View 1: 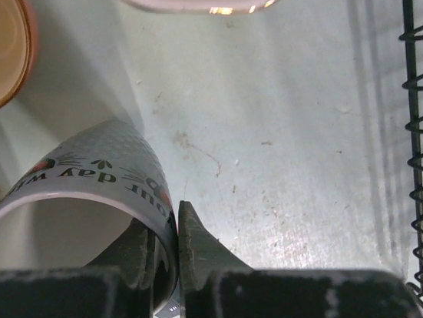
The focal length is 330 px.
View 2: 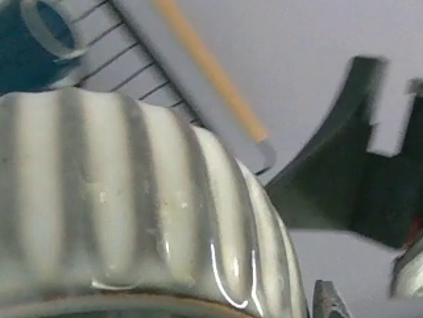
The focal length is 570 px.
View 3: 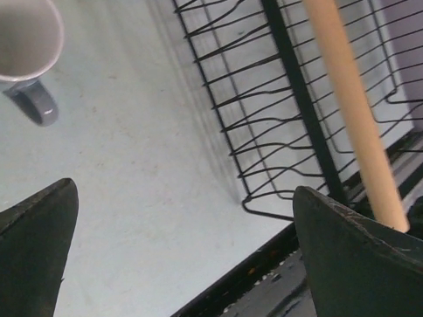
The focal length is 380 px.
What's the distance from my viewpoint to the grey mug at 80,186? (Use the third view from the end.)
97 mm
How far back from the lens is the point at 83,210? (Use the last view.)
330 mm
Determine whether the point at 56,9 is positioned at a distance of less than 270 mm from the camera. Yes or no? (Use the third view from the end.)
yes
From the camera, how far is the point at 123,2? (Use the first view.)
166 mm
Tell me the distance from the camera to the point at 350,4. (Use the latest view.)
586 mm
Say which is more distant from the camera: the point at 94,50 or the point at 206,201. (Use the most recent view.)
the point at 206,201
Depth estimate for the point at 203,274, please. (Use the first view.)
70 mm
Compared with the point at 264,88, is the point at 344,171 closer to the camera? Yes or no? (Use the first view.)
no
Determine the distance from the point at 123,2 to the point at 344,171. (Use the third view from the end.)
183 mm
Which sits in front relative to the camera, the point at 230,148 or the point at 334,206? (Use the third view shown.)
the point at 334,206
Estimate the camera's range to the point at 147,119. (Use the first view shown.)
193 mm
